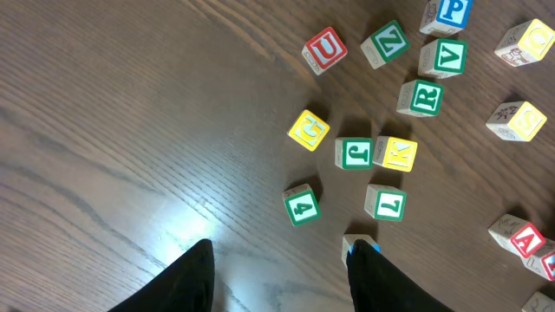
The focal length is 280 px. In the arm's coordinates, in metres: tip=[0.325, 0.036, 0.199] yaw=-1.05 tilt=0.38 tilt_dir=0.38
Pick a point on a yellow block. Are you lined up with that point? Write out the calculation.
Yellow block: at (309, 130)
Spot straight below the gripper: (267, 173)
Gap right in the picture ≈ 0.038 m
Gap up in the picture ≈ 0.045 m
Picture right, in the arm's axes = (cos(yaw), sin(yaw)) = (cos(-1.05), sin(-1.05)) = (0.498, -0.867)
Picture up, in the arm's axes = (-sin(yaw), cos(yaw)) = (0.867, 0.498)
Move = gap right · picture right + gap up · picture up = 0.038 · (0.498, -0.867) + 0.045 · (0.867, 0.498) = (0.058, -0.011) m
New position = tip + move = (0.325, 0.036) + (0.058, -0.011) = (0.383, 0.025) m
Distance to move = √(0.058² + (-0.011)²) = 0.059 m
Lined up (within 0.02 m)? 0.059 ≥ 0.02, so no
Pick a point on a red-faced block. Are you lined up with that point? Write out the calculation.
Red-faced block: at (324, 50)
Spot straight below the gripper: (267, 173)
Gap right in the picture ≈ 0.051 m
Gap up in the picture ≈ 0.119 m
Picture right, in the arm's axes = (cos(yaw), sin(yaw)) = (cos(-1.05), sin(-1.05)) = (0.498, -0.867)
Picture up, in the arm's axes = (-sin(yaw), cos(yaw)) = (0.867, 0.498)
Move = gap right · picture right + gap up · picture up = 0.051 · (0.498, -0.867) + 0.119 · (0.867, 0.498) = (0.129, 0.015) m
New position = tip + move = (0.325, 0.036) + (0.129, 0.015) = (0.454, 0.051) m
Distance to move = √(0.129² + 0.015²) = 0.130 m
Lined up (within 0.02 m)? 0.130 ≥ 0.02, so no
